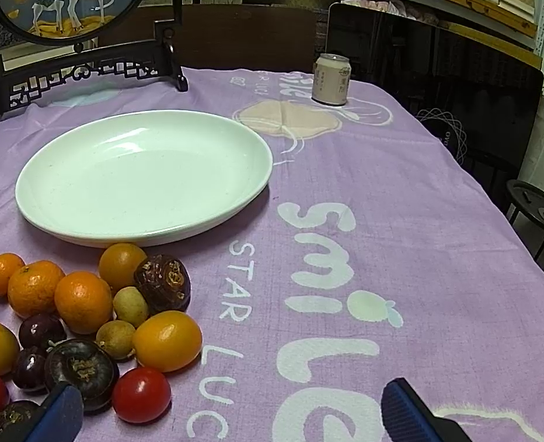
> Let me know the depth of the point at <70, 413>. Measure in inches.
3.3 inches
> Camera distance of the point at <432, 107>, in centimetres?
127.9 centimetres
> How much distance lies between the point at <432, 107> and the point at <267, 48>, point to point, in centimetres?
66.7 centimetres
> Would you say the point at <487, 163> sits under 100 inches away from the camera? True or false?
true
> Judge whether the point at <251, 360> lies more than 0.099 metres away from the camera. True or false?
true
